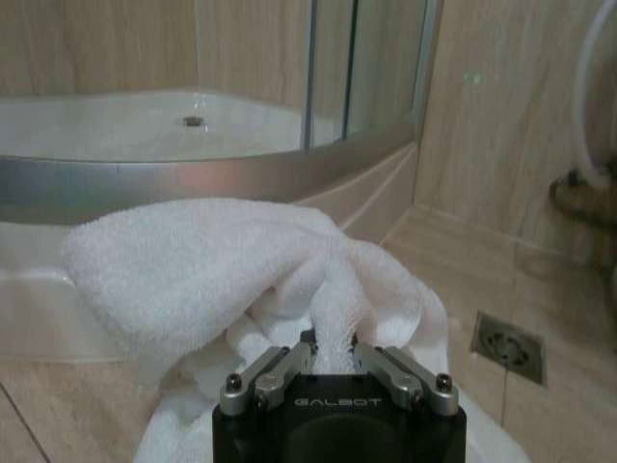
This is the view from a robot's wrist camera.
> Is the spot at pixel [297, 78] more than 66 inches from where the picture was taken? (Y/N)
N
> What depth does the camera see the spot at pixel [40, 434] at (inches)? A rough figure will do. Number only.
15
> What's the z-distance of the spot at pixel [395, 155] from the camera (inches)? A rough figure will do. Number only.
28
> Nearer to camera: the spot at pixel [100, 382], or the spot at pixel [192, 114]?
spot at pixel [100, 382]
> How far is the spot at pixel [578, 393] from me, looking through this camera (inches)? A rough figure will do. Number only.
18
